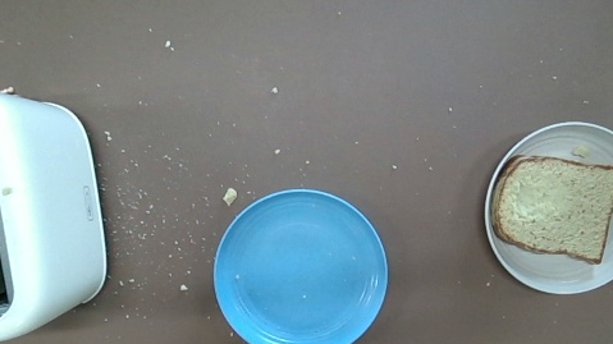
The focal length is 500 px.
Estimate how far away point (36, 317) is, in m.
0.433
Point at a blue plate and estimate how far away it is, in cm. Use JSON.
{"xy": [301, 274], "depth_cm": 58.5}
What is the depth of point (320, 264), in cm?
58.3
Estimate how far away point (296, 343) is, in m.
0.585
